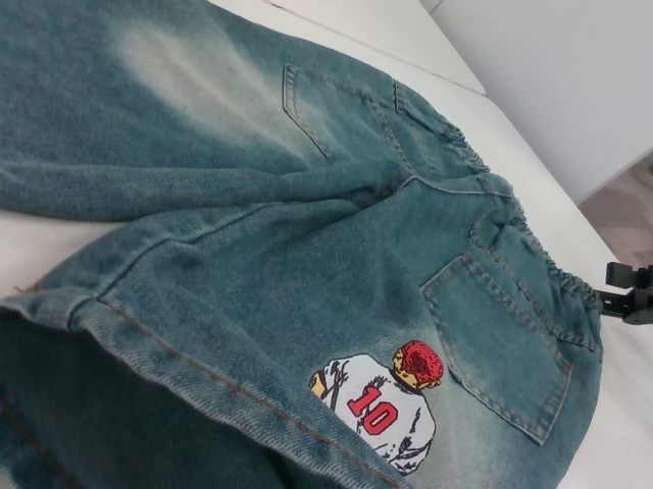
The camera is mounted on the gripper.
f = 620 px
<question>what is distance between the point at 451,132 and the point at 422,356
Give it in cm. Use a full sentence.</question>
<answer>The straight-line distance between the point at 451,132 and the point at 422,356 is 33.6 cm.</answer>
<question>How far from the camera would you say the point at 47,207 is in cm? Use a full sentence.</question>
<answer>Looking through the camera, the point at 47,207 is about 23.5 cm away.</answer>
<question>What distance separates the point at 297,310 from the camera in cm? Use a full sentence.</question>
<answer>The distance from the camera to the point at 297,310 is 30.0 cm.</answer>
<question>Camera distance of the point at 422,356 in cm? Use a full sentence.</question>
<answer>The depth at the point at 422,356 is 32.8 cm.</answer>
